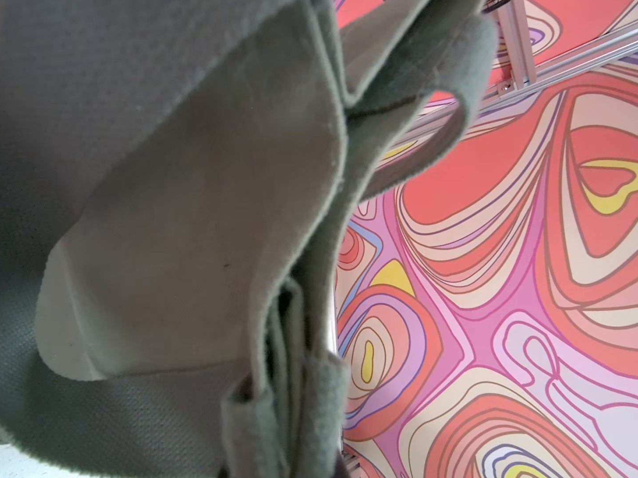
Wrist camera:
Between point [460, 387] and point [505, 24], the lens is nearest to point [505, 24].
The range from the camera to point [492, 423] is 24 in.
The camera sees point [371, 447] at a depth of 29 in.
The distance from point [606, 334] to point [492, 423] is 9 in.
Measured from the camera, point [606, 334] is 21 in away.
